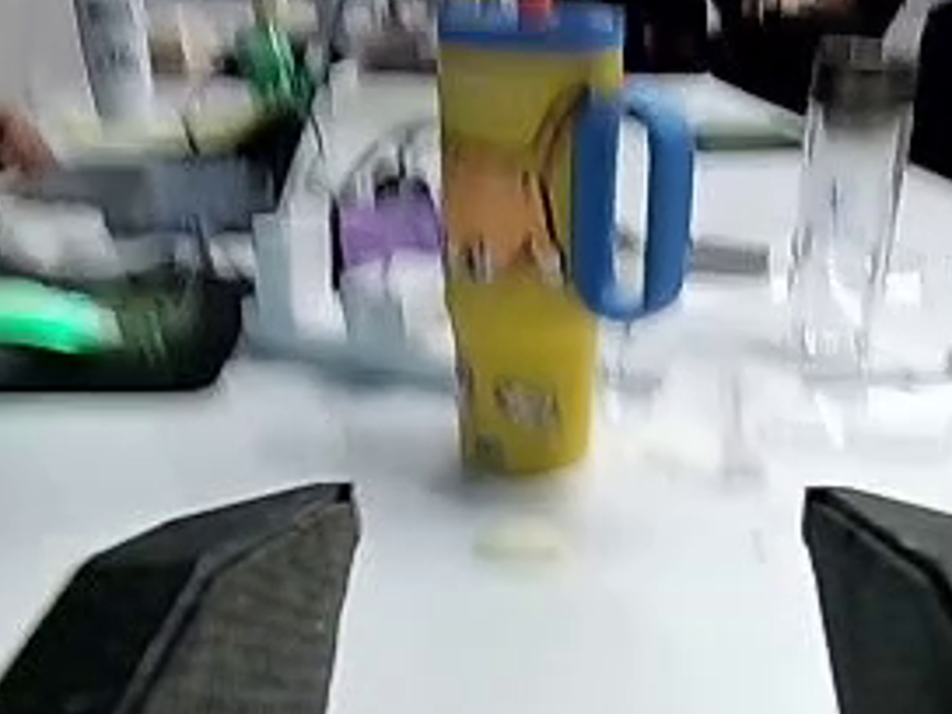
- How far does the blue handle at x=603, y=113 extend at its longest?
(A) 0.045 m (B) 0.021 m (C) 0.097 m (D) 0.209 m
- C
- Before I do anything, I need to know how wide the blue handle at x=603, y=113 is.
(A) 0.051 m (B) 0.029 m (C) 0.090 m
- A
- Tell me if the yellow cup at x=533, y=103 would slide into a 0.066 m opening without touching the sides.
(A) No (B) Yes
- A
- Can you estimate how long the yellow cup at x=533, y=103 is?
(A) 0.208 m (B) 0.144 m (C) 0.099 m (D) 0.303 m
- A
